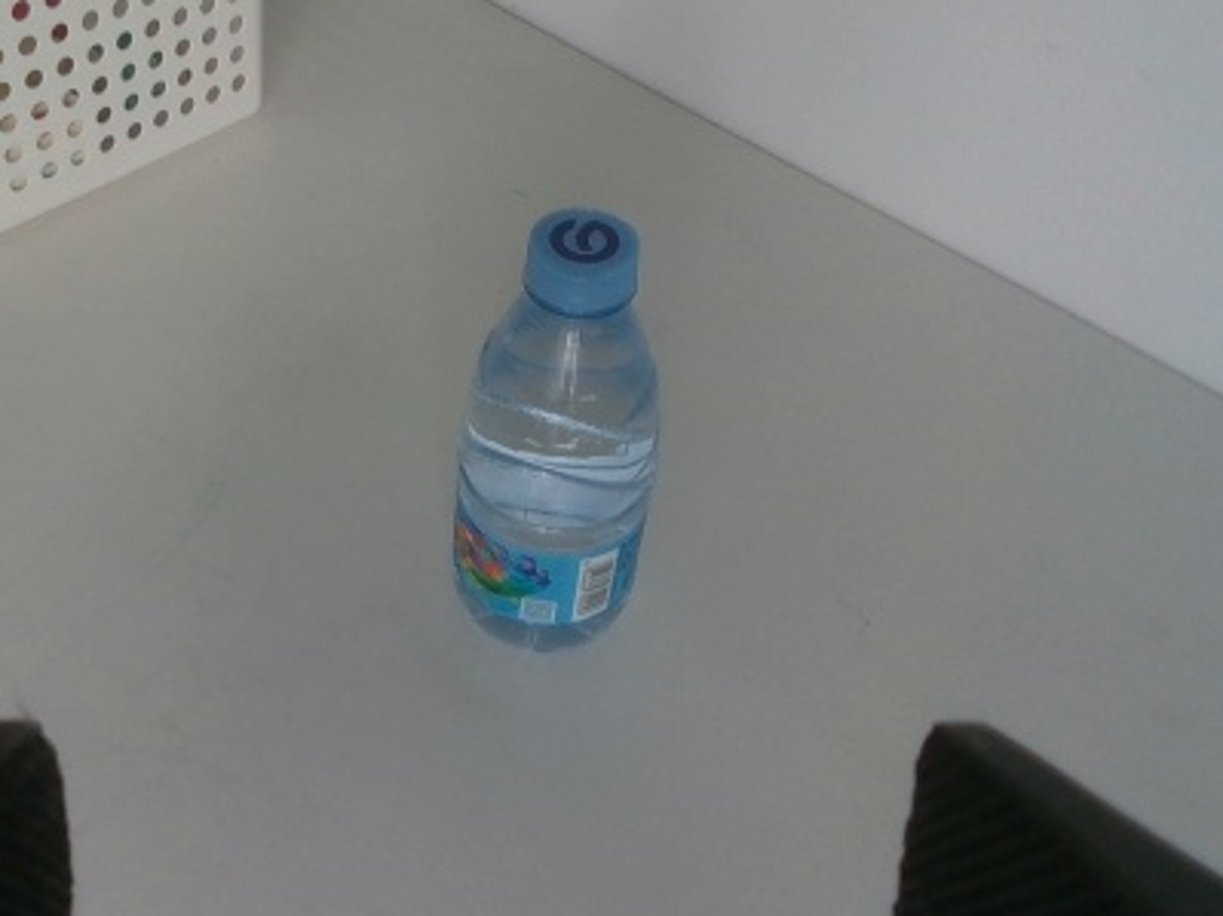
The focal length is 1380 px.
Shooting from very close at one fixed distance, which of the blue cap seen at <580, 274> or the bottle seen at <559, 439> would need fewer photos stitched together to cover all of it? The blue cap.
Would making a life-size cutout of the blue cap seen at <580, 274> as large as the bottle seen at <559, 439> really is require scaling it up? Yes.
